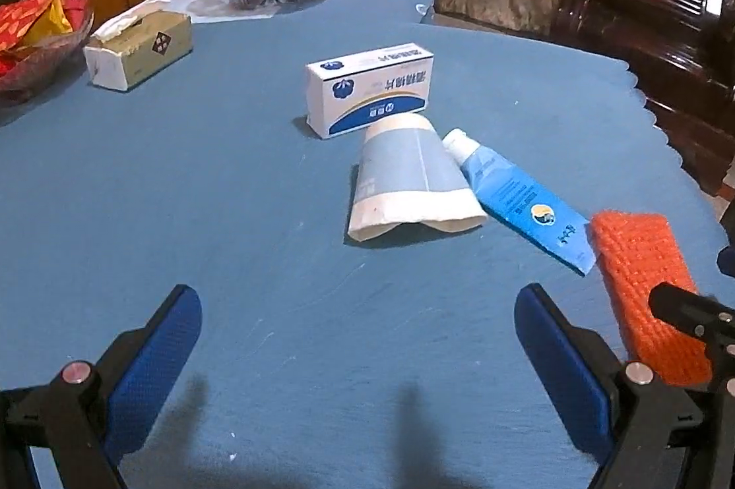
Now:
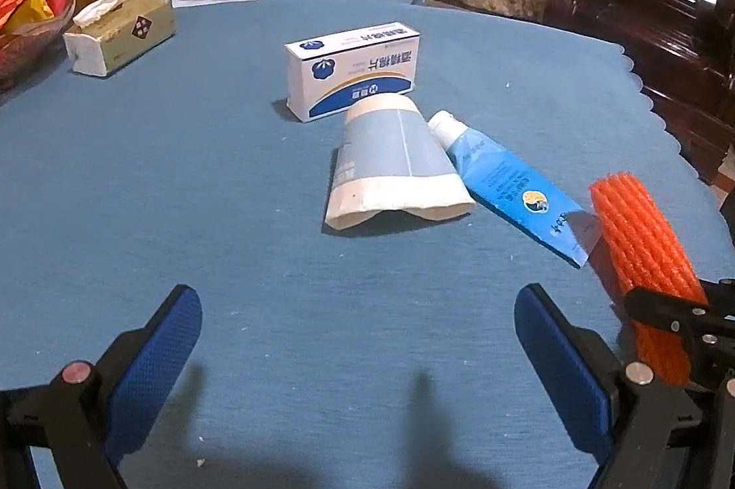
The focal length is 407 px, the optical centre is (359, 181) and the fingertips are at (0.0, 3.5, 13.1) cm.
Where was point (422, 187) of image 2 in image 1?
[438, 201]
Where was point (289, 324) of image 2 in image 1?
[308, 329]
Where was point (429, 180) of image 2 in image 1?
[444, 194]
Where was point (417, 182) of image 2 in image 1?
[434, 196]
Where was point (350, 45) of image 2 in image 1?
[368, 66]
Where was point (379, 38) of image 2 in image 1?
[395, 59]
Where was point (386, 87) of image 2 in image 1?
[402, 106]
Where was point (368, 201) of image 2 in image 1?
[388, 215]
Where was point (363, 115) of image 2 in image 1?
[382, 134]
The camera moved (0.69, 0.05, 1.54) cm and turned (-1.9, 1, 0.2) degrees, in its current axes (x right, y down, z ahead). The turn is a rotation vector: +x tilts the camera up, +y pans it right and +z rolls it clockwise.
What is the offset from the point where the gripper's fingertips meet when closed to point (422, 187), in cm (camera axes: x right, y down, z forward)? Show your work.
Match in image 1: (438, 201)
Lens distortion: small
Corrected for the turn = (438, 201) rotated by (1.9, -1, -0.2) degrees = (431, 187)
Shift in x = 431 - 422 = 9 px, too small to triangulate
Depth by eye ~ 21.7 cm
Right of the camera = (x - centre x) * depth / focal length = (422 - 359) * 21.7 / 407 = 3.4 cm
Down from the camera = (y - centre y) * depth / focal length = (187 - 181) * 21.7 / 407 = 0.3 cm
Offset = (right, down, depth) - fingertips = (3.4, 0.3, 21.7) - (0.0, 3.5, 13.1) = (3.4, -3.2, 8.6) cm
If I closed now, would that point be between the fingertips? no
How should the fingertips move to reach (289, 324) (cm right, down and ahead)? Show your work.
Match in image 1: (308, 329)
Lens distortion: too large to triangulate
Depth by eye ~ 18.3 cm
Right of the camera ~ -3.4 cm
Down from the camera ~ 6.8 cm
Offset = (right, down, depth) - fingertips = (-3.4, 6.8, 18.3) - (0.0, 3.5, 13.1) = (-3.4, 3.3, 5.2) cm
If I closed now, would that point be between the fingertips? no
